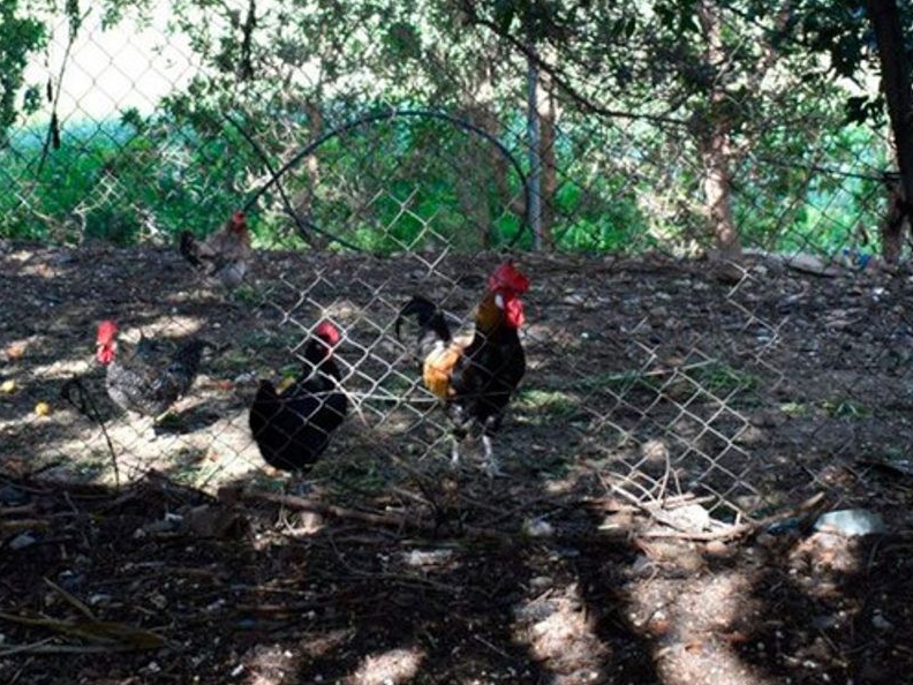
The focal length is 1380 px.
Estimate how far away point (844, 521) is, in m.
3.223
